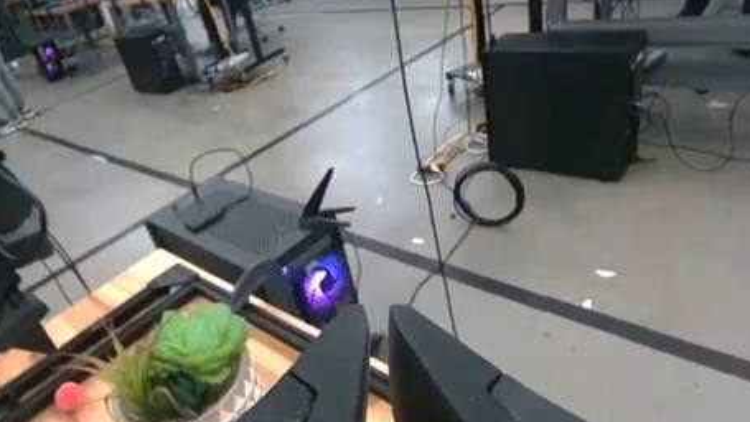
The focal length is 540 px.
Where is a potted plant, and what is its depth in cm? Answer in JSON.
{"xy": [183, 378], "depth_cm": 45.9}
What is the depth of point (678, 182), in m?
2.215
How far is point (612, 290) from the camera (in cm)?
179.2
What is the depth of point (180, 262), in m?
0.893
